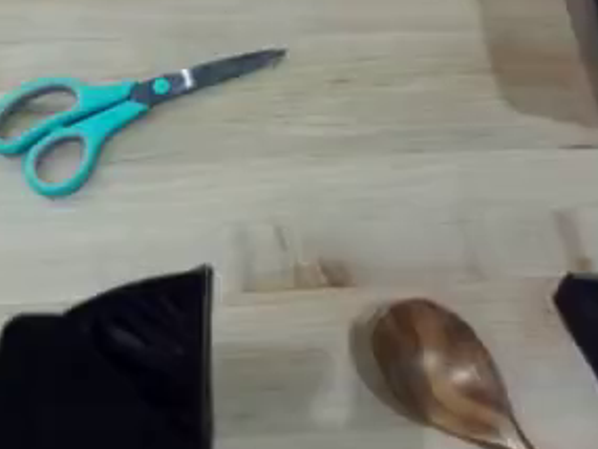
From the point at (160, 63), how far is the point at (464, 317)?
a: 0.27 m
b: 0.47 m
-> a
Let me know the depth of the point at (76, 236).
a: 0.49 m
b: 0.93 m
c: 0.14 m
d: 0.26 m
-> a
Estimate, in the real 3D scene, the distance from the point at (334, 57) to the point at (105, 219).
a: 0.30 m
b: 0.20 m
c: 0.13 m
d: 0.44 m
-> b
